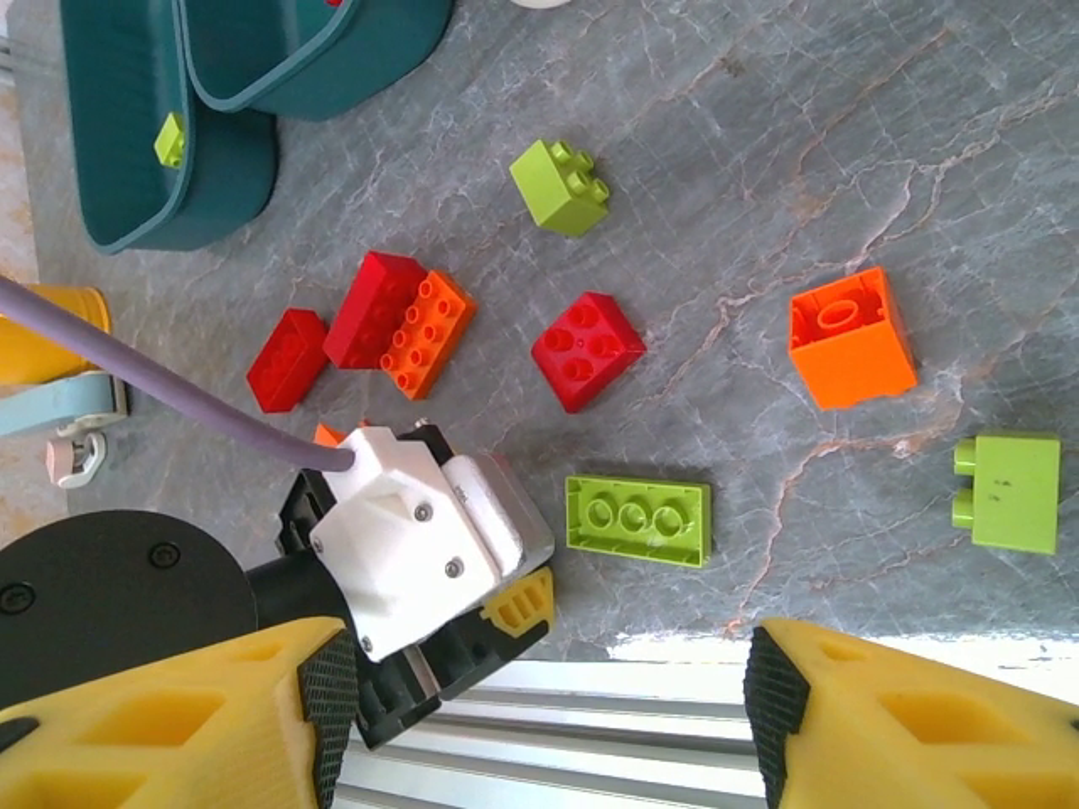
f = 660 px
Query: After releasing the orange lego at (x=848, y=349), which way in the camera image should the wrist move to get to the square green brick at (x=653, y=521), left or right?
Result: Left
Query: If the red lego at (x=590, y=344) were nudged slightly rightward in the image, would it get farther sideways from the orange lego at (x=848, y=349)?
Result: No
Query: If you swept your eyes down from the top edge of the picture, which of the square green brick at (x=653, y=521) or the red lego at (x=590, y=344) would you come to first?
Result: The red lego
